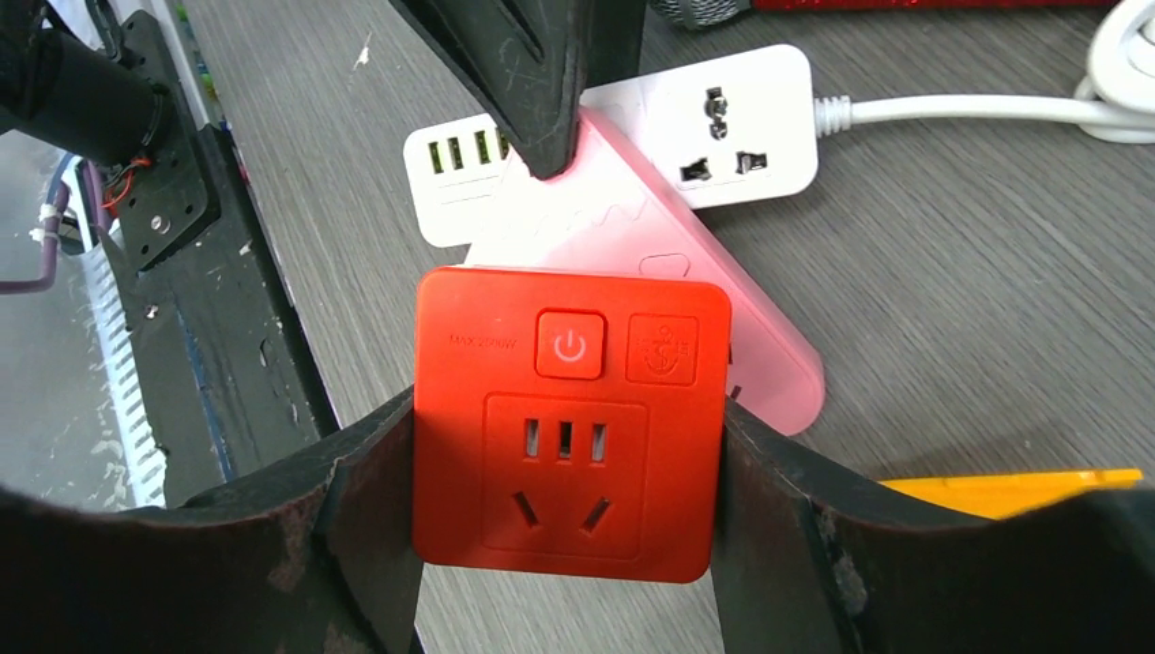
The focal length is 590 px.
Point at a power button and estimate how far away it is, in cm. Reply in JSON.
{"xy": [571, 333], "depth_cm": 10.9}
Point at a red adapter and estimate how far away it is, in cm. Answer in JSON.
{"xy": [571, 371], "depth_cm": 10.9}
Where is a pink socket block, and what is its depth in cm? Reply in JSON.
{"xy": [604, 218], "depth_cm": 19.1}
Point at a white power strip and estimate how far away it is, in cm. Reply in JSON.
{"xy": [715, 116], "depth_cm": 20.3}
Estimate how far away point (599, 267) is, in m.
0.195
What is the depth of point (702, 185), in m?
0.206
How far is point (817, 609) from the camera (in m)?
0.070
